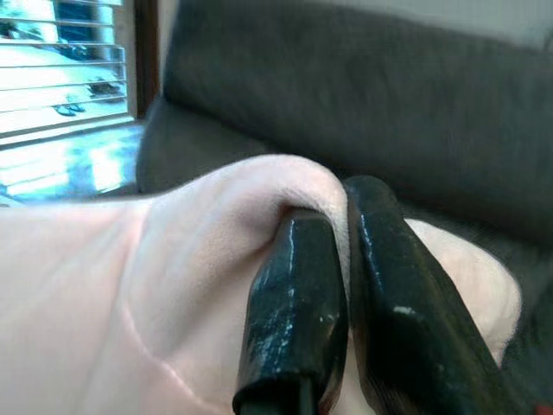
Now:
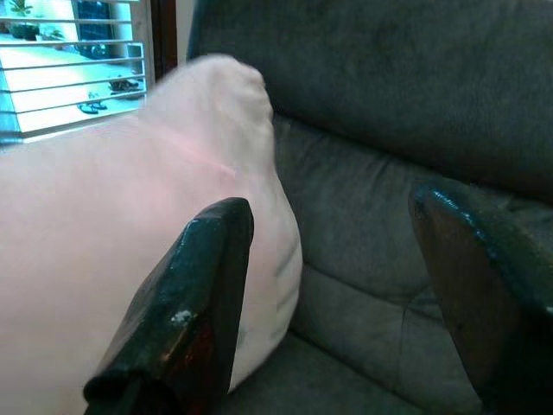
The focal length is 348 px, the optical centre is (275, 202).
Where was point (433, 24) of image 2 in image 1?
[405, 59]
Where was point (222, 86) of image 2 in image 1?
moved
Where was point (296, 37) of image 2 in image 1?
[272, 63]
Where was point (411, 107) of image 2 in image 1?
[383, 140]
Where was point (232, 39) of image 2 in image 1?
[209, 60]
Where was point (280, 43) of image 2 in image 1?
[256, 68]
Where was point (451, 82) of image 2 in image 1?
[421, 118]
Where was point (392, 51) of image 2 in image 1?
[365, 83]
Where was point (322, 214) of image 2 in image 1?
hidden
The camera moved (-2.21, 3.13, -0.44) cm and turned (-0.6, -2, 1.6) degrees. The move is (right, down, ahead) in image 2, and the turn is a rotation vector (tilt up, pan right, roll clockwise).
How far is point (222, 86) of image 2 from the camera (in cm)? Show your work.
Same point in image 1: it moved, so can't triangulate
Depth ≈ 31.0 cm
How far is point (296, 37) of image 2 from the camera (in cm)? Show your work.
Same point in image 1: (272, 63)
Lens distortion: small
Without the rotation = (272, 63) rotated by (0.6, 2, -1.6) degrees = (280, 59)
Parallax in y = 59 - 37 = 22 px
Pixels from centre = 59 - 202 = -143 px
Depth = (focal length * move down - pixels from centre * move ahead) / parallax = (348 * 3.13 - (-143) * (-0.44)) / 22 = (1089.24 - 62.92) / 22 = 1026.32 / 22 = 46.7 cm
